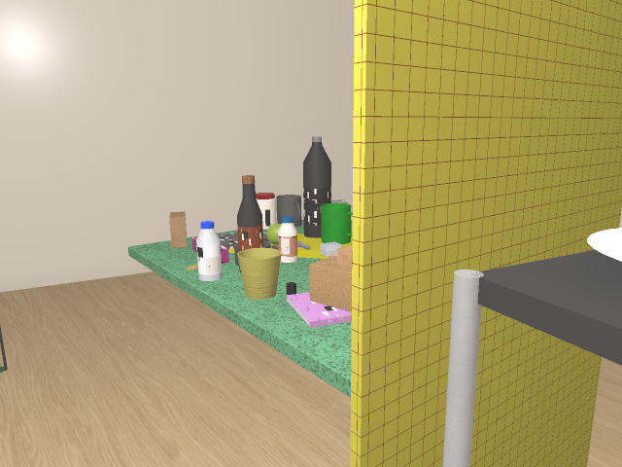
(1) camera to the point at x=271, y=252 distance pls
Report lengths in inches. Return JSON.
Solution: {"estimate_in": 39.8}
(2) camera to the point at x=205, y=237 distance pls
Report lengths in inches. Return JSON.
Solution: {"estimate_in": 41.9}
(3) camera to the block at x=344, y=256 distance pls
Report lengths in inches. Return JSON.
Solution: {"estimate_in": 35.1}
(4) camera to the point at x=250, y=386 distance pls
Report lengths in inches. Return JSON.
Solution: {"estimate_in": 89.6}
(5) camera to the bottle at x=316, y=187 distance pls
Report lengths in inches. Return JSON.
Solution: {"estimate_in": 57.3}
